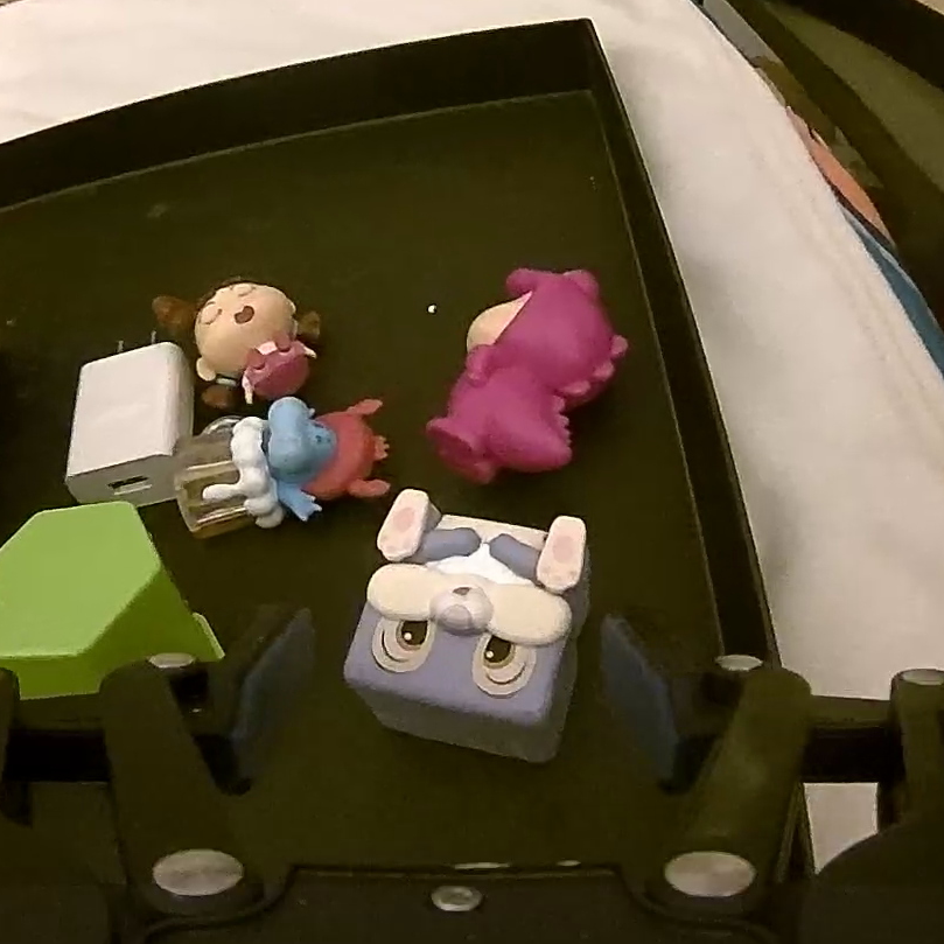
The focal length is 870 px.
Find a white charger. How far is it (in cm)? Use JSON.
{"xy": [130, 421], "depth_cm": 24.3}
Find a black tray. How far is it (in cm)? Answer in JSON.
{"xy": [678, 345], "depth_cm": 23.2}
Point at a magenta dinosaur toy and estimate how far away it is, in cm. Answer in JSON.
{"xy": [532, 375], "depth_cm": 22.0}
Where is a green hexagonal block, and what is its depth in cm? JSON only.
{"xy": [77, 608], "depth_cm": 16.5}
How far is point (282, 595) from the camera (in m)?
0.223
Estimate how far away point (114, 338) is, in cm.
29.6
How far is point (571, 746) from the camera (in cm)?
18.8
